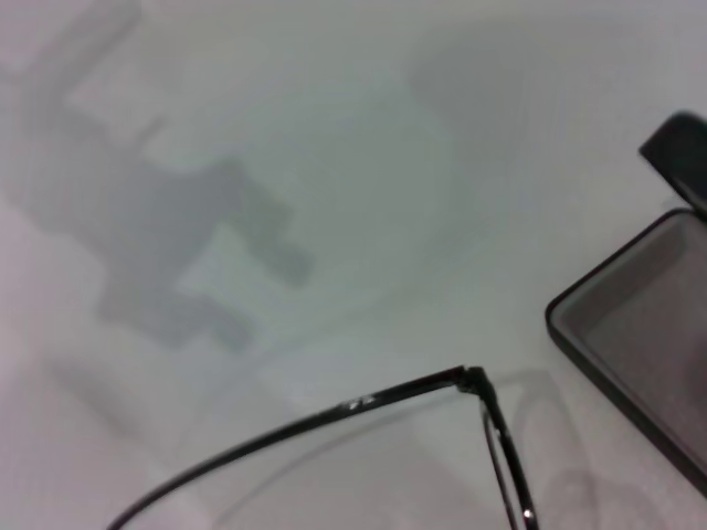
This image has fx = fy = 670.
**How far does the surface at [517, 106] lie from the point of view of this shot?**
25.6 centimeters

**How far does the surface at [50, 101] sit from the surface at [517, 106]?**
21.7 centimeters

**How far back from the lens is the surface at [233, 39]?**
30.3 centimeters

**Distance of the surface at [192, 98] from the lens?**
29.7 centimeters

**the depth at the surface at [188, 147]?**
28.8 centimeters

